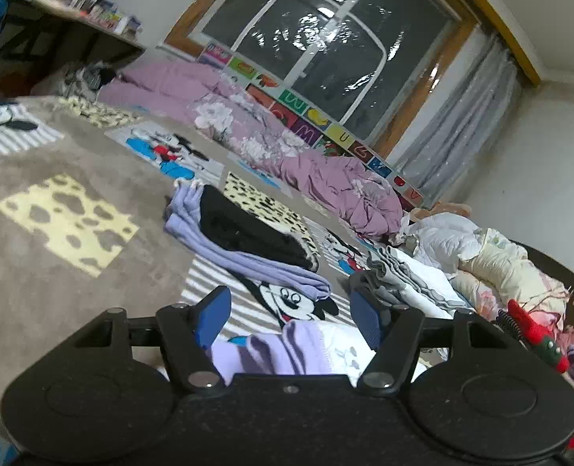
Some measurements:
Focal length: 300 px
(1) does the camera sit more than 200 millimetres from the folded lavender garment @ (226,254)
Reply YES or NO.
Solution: YES
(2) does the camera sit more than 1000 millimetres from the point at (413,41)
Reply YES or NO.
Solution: YES
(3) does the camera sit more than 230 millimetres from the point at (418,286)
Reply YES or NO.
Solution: YES
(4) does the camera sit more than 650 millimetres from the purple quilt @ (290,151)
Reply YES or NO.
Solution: YES
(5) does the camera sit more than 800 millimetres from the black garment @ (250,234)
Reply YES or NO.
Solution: NO
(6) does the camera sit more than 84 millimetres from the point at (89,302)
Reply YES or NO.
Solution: YES
